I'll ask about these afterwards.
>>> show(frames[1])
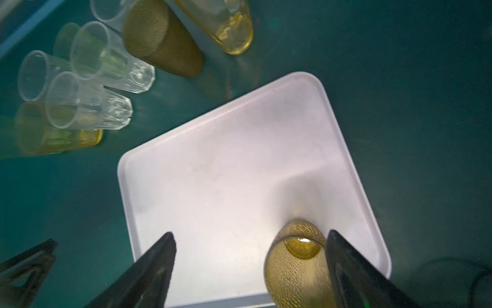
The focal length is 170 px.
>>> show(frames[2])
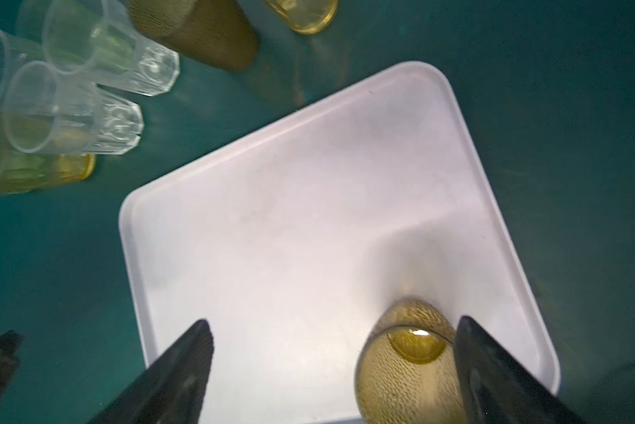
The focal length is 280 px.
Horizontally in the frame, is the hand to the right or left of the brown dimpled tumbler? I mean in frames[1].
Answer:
right
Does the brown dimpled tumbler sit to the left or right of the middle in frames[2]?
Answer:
left
